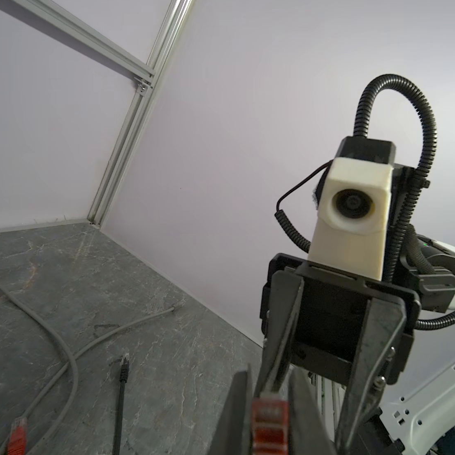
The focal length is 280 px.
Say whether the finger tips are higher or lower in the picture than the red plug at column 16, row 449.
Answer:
higher
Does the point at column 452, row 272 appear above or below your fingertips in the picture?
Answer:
above
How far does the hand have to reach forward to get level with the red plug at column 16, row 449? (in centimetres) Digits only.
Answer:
10.3
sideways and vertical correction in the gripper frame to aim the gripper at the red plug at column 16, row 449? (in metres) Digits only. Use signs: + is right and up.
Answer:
[-0.254, -0.232]
